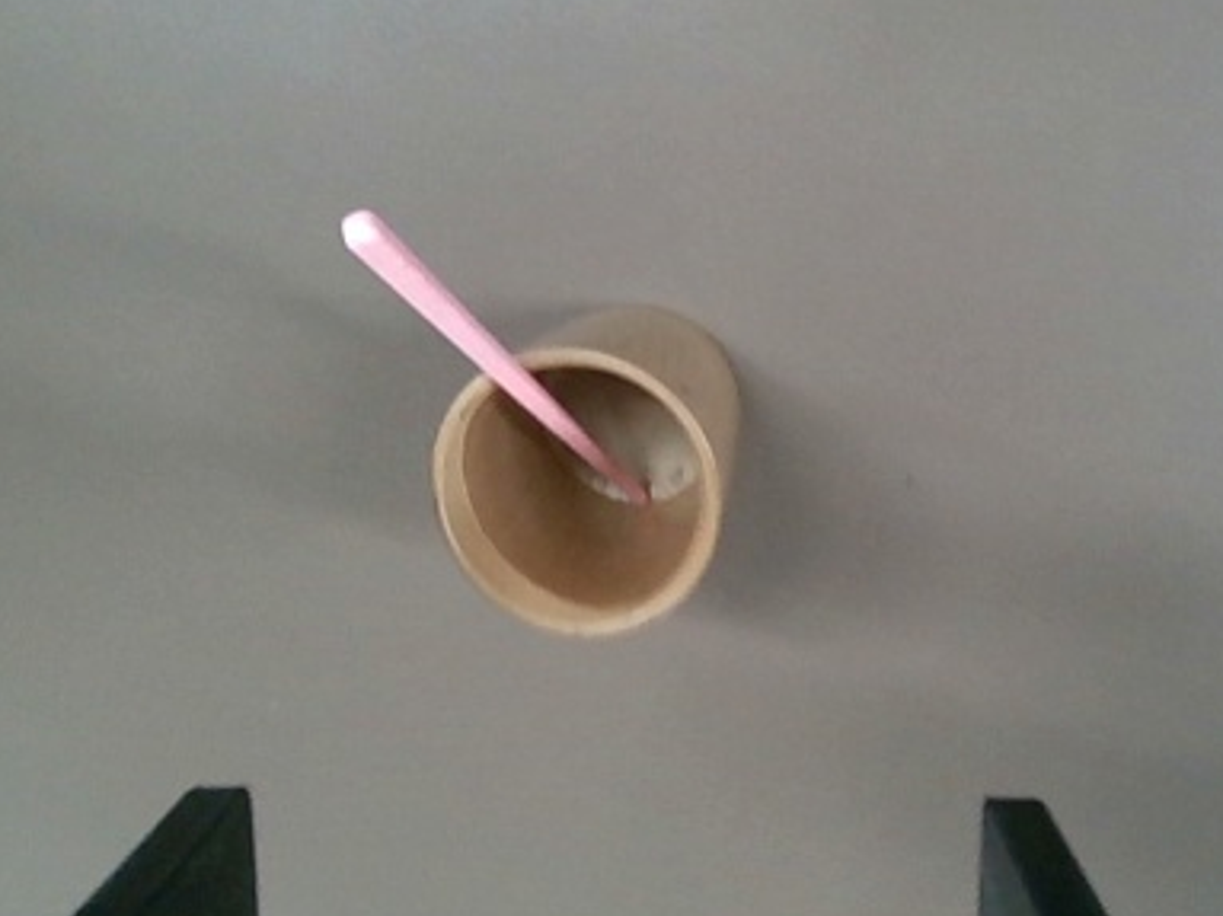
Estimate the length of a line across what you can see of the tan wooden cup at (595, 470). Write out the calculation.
True span ~ 8.3 cm
Opposite edges: (435, 470), (729, 470)
Span in pixels = 729 - 435 = 294 px
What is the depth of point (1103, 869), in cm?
48.3
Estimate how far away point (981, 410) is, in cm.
45.5
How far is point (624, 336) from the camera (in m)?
0.390
